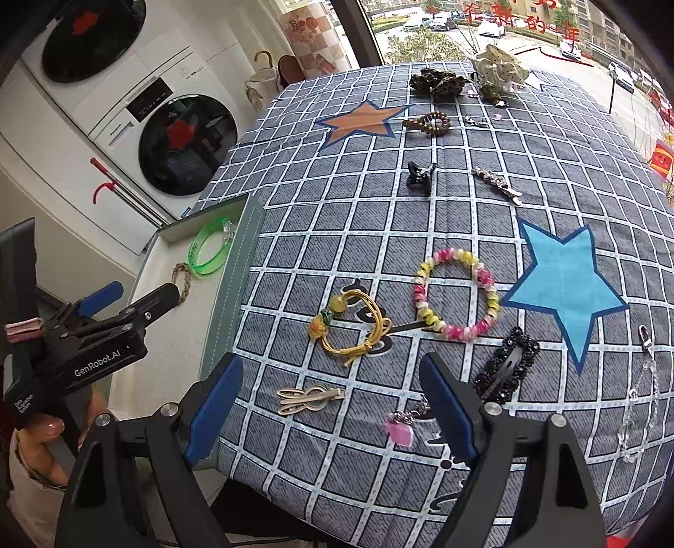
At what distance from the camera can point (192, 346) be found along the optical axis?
0.246m

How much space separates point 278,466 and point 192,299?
21.0 cm

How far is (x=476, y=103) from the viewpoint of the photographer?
266mm

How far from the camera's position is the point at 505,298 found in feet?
0.520

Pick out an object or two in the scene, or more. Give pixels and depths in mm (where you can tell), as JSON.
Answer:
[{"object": "pink charm", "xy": [400, 428], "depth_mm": 149}, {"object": "pink-yellow bead bracelet", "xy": [457, 295]}, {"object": "silver clip", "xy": [497, 184], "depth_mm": 193}, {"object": "yellow flower hair tie", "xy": [352, 327]}, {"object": "black beaded clip", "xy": [508, 365], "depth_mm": 134}, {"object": "gold bunny clip", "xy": [309, 398], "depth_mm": 178}]

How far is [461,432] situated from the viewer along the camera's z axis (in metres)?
0.064

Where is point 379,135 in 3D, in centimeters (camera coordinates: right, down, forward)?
(6.6, -20.2, 29.5)

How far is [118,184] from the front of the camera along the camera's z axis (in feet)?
2.220

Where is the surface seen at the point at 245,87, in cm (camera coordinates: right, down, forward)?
(-42.2, -100.8, 96.0)

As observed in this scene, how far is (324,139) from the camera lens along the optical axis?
334 mm

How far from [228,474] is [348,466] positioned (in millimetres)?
115

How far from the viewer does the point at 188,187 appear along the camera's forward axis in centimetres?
103.4

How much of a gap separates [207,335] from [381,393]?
14.7 cm

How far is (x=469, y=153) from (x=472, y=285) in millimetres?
164

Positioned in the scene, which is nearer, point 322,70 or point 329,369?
point 329,369

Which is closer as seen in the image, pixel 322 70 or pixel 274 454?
pixel 274 454

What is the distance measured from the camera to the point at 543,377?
0.406 feet

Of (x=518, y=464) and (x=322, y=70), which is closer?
(x=518, y=464)
